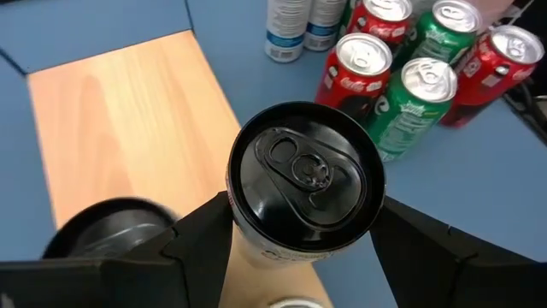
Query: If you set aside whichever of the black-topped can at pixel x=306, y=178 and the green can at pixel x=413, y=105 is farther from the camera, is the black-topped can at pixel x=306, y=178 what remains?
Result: yes
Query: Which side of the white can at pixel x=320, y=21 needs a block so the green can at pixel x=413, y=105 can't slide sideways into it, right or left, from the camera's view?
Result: right
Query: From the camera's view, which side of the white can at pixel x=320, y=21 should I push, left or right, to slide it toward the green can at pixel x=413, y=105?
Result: left
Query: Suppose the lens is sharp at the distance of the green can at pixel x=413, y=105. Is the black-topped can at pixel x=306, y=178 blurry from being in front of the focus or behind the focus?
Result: in front of the focus
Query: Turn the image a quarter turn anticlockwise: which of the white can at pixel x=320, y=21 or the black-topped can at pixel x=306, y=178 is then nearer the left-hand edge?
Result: the white can
